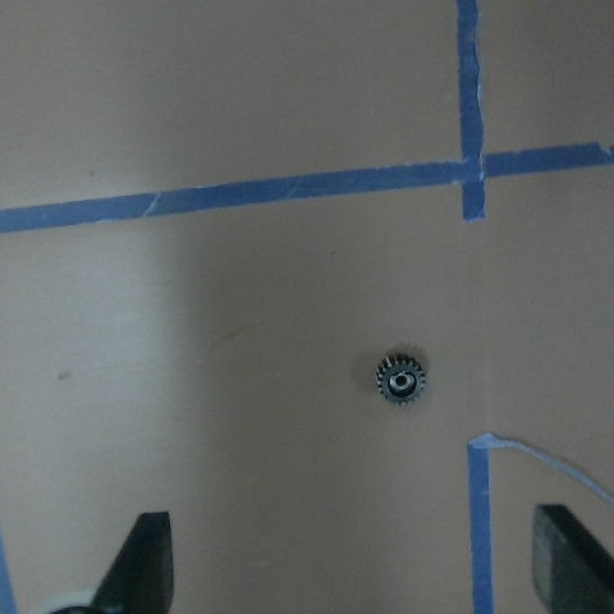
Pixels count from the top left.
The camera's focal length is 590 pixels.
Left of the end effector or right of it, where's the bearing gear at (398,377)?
Right
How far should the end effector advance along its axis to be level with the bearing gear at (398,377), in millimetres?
114 mm
